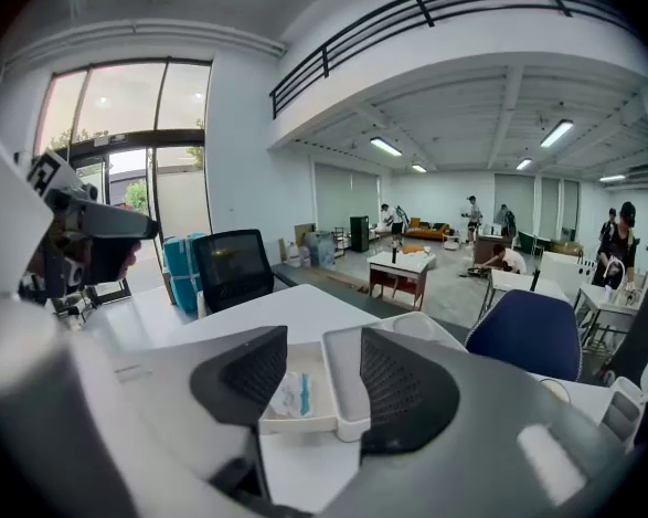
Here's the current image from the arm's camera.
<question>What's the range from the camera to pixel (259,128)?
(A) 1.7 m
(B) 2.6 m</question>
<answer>(B) 2.6 m</answer>
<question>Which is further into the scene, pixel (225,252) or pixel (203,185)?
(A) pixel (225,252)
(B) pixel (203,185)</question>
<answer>(B) pixel (203,185)</answer>
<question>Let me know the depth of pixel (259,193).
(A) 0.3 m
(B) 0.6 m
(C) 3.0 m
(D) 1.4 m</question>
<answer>(C) 3.0 m</answer>
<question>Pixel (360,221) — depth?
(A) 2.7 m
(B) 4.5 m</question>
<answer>(B) 4.5 m</answer>
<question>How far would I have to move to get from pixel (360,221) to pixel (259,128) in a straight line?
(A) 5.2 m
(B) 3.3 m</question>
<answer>(B) 3.3 m</answer>
